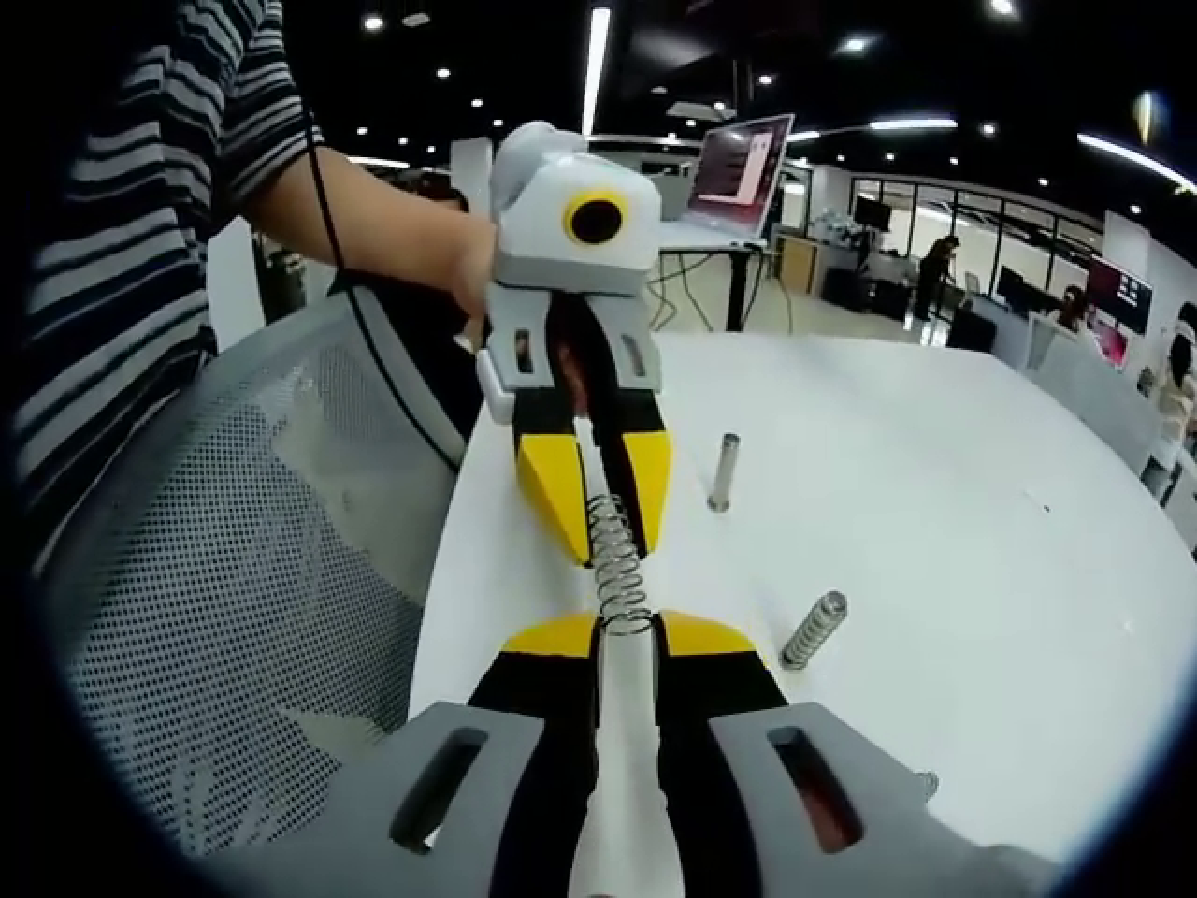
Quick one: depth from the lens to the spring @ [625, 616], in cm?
13 cm from the camera.

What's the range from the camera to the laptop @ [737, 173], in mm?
Maybe 595 mm.

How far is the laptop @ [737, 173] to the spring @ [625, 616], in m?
About 0.78 m apart.

